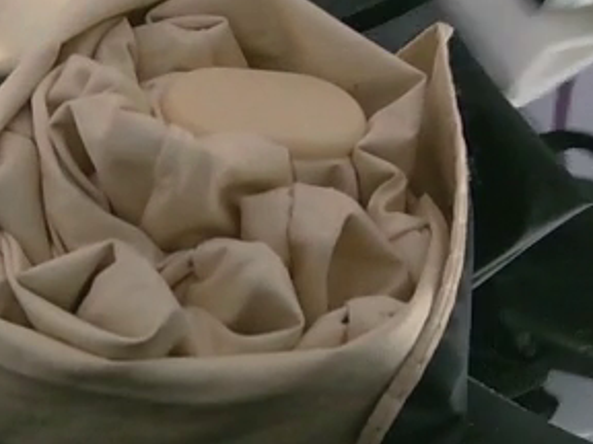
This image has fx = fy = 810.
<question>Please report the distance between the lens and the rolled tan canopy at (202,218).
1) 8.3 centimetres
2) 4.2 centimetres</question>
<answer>1</answer>
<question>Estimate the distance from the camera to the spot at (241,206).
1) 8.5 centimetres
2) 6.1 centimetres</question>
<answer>1</answer>
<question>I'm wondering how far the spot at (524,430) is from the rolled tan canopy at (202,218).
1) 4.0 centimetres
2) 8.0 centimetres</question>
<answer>1</answer>
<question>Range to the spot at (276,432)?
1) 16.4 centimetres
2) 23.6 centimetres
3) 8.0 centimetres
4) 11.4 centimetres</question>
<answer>3</answer>
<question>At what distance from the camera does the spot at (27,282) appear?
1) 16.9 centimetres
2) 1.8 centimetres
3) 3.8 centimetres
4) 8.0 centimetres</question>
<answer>4</answer>
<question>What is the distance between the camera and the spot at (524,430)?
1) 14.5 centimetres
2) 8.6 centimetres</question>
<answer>2</answer>
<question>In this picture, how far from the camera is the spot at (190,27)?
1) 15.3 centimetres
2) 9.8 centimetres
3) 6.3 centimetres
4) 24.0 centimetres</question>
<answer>2</answer>
